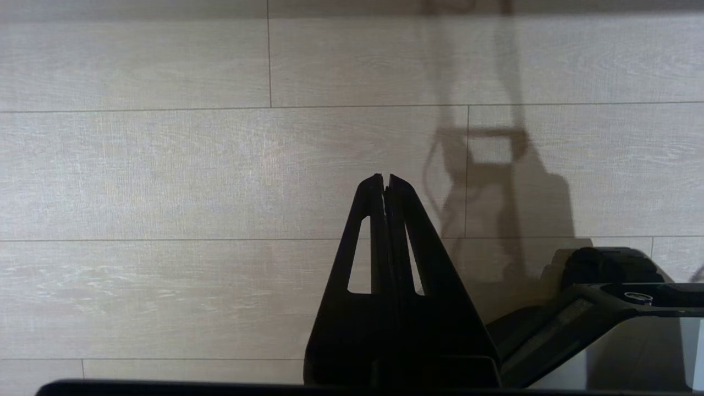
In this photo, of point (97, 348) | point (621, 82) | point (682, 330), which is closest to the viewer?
point (682, 330)

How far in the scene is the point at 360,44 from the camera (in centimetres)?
50.9

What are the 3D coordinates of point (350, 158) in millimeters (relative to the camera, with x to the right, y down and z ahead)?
(-5, -62, 530)

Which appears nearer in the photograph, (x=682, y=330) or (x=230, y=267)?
(x=682, y=330)

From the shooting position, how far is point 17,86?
20.79 inches

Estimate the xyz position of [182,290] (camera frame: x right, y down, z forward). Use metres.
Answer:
(-0.271, 0.142, 0.561)

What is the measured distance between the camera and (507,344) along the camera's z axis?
0.38 meters

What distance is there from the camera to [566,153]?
20.53 inches

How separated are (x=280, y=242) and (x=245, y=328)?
152 millimetres

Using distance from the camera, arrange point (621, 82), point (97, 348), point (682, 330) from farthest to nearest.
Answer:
1. point (97, 348)
2. point (621, 82)
3. point (682, 330)

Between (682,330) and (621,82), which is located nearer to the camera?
(682,330)

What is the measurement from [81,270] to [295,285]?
34.2 centimetres

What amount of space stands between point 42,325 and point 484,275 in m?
0.71

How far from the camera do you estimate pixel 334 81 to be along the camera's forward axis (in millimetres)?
517

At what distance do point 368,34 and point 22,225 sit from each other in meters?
0.61

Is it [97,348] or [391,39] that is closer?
[391,39]

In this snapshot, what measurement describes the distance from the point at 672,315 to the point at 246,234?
501 mm

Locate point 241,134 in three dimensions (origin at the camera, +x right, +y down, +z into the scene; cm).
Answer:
(-16.7, -9.8, 52.9)

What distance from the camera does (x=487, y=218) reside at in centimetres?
53.7

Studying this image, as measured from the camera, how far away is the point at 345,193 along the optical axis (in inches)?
21.08

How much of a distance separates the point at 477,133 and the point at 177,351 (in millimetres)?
581

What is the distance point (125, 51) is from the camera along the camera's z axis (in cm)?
51.8

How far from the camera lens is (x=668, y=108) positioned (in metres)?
0.51
